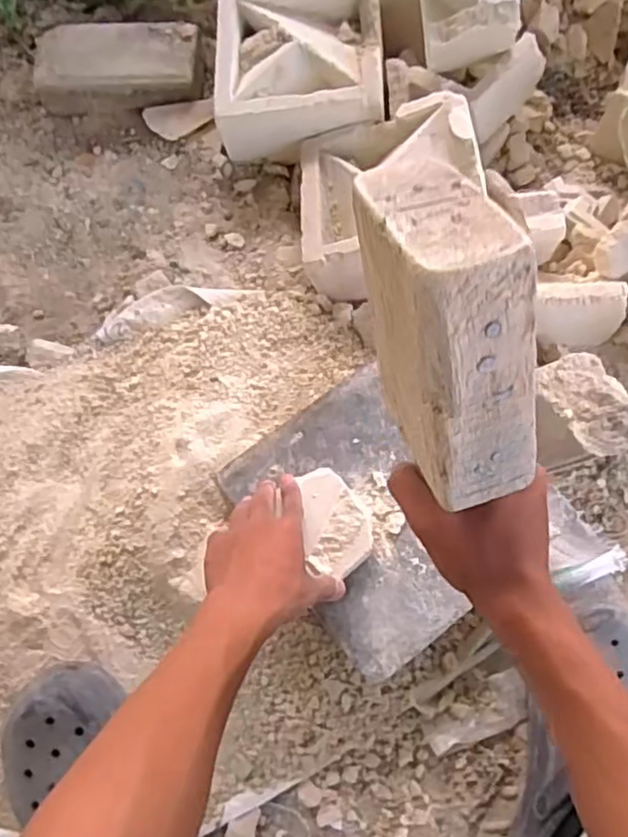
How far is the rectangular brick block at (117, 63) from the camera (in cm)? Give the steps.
Edge pixels: (33, 71), (202, 61)
Physical span ≈ 22.5 cm
Span in the image = sqrt((202 - 33)^2 + (71 - 61)^2) = 169 px
Focal length ≈ 660 px
Depth = focal length * physical span / span in the image = 660 * 22.5 / 169 = 87.9 cm
